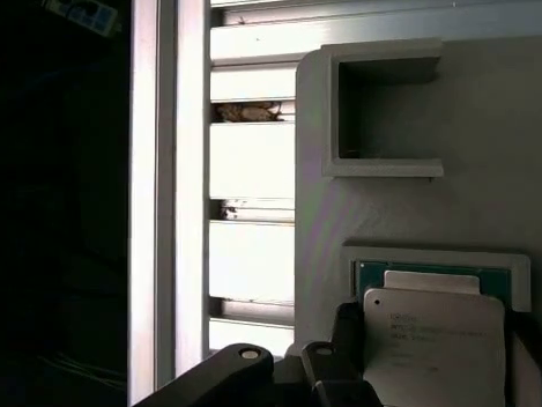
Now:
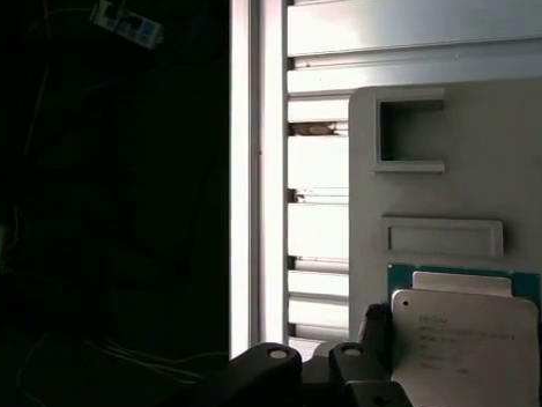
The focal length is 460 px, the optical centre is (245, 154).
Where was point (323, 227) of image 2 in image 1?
[259, 255]
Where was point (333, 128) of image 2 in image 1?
[276, 112]
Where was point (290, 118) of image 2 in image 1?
[214, 97]
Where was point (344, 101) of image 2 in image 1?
[291, 70]
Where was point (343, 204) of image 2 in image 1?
[288, 221]
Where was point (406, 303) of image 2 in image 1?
moved
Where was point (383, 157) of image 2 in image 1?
[342, 152]
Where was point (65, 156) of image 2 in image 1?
[13, 154]
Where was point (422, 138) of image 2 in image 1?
[404, 125]
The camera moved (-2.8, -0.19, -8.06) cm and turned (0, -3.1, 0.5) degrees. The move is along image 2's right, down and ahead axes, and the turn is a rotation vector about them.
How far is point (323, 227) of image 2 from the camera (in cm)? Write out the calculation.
Match in image 1: (259, 255)
Lens distortion: small
With the camera's turn undone = (259, 255) rotated by (0, 3.1, -0.5) degrees = (285, 255)
Parallax in x = 285 − 323 = -38 px
Pixels from centre = 285 − 245 = 40 px
Depth = (focal length × move right − pixels from centre × move ahead) / parallax = (460 × (-2.8) − 40 × (-8.06)) / (-38) = (-1288 − (-322.4)) / (-38) = -965.6 / (-38) = 25.4 cm
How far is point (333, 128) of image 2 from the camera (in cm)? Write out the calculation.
Match in image 1: (276, 112)
Lens distortion: small
With the camera's turn undone = (276, 112) rotated by (0, 3.1, -0.5) degrees = (301, 111)
Parallax in x = 301 − 333 = -32 px
Pixels from centre = 301 − 245 = 56 px
Depth = (focal length × move right − pixels from centre × move ahead) / parallax = (460 × (-2.8) − 56 × (-8.06)) / (-32) = (-1288 − (-451.36)) / (-32) = -836.64 / (-32) = 26.1 cm
